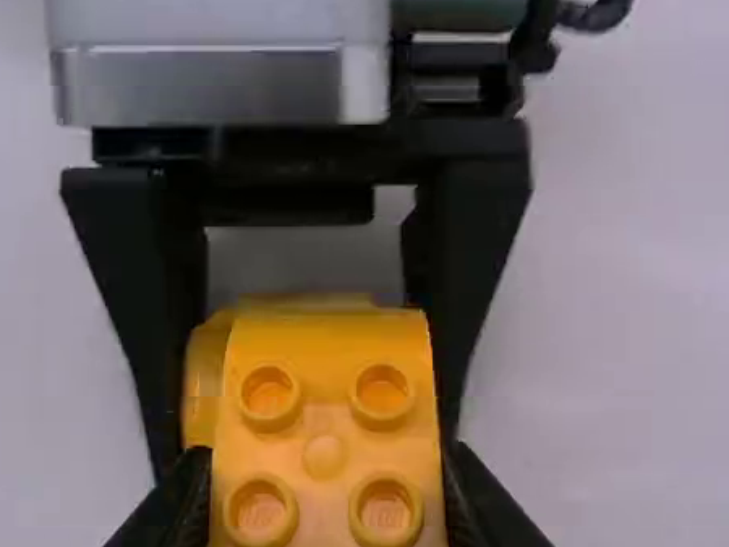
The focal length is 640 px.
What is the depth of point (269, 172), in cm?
13.7
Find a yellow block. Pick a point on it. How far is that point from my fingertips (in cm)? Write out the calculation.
Where the fingertips would meet: at (335, 481), depth ≈ 9.5 cm
Yellow block: at (319, 426), depth ≈ 8.8 cm
Ahead = object depth - fingertip depth = 8.8 - 9.5 = -0.7 cm
Right of the fingertips ≈ -0.2 cm
Down from the fingertips ≈ -1.0 cm
Straight-line distance = √(ahead² + right² + down²) = √((-0.7)² + (-0.2)² + (-1.0)²) = 1.2 cm
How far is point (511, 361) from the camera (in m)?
0.187
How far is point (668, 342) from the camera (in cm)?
19.2
